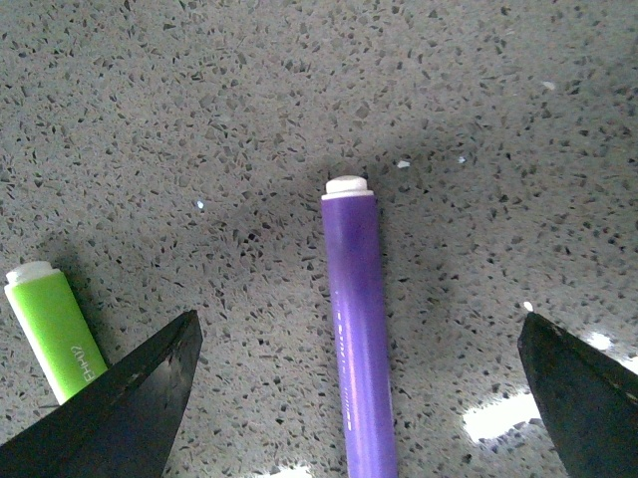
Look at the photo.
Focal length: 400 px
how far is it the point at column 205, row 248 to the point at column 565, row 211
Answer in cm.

Roughly 11.2 cm.

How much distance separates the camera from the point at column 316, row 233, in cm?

Depth: 12.6 cm.

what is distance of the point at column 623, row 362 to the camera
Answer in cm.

The depth is 12.1 cm.

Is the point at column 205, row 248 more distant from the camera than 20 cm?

No.

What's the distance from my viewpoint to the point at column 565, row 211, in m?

That's 0.119 m.

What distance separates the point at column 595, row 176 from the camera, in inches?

4.6 in, roughly.

